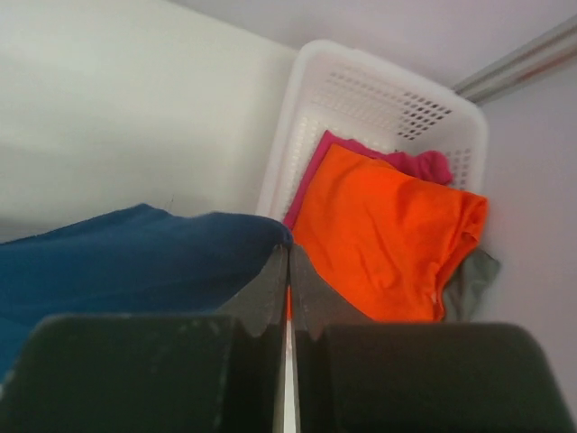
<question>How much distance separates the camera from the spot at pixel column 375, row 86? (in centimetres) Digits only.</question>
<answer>43.8</answer>
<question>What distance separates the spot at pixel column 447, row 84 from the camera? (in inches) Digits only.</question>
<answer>19.3</answer>
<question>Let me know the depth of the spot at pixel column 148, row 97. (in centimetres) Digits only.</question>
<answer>42.8</answer>
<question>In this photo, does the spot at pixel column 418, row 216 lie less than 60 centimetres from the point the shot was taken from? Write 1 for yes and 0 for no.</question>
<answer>1</answer>
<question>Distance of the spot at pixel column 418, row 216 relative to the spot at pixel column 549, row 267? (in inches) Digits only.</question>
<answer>5.8</answer>
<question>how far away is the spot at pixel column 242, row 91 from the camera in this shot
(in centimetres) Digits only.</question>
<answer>46.4</answer>
